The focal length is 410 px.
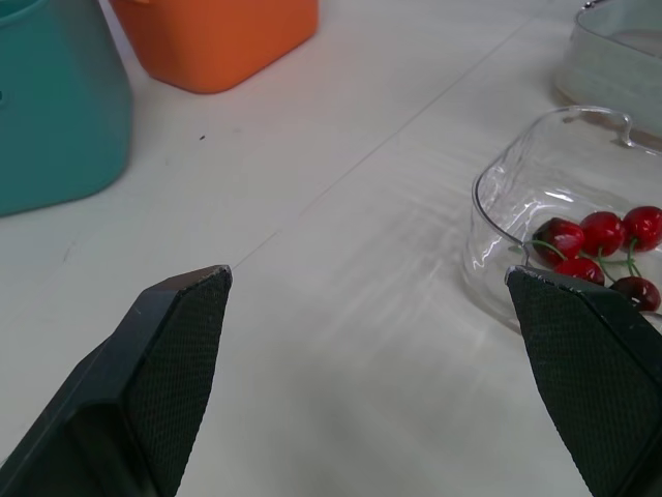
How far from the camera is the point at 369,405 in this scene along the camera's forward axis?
224mm

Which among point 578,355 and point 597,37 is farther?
point 597,37

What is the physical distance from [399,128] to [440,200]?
0.105 m

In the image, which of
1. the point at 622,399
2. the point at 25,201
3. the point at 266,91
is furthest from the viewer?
the point at 266,91

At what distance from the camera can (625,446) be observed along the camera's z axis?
6.2cm

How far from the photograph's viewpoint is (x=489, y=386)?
229mm

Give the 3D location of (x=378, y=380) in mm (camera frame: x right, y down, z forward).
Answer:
(25, 77, 234)

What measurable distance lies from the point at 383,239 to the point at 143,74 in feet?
1.319

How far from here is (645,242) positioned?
10.81 inches

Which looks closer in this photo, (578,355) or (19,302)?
(578,355)

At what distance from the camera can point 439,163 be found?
36.2 centimetres

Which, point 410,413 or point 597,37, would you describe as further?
point 597,37

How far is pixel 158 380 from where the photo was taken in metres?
0.064

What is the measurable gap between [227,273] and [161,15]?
16.09 inches

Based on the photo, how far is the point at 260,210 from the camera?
333 millimetres

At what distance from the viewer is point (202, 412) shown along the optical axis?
0.264 ft

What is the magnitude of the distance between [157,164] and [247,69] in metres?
0.166

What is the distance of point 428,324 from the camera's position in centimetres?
25.8

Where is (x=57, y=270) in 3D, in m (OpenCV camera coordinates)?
(-0.207, 0.018, 0.301)

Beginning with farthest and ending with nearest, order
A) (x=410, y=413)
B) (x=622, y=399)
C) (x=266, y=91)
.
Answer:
(x=266, y=91), (x=410, y=413), (x=622, y=399)

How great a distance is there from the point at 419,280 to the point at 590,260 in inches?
4.25

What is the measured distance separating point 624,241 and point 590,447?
25.6cm

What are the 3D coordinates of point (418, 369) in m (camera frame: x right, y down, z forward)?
(0.049, 0.071, 0.238)
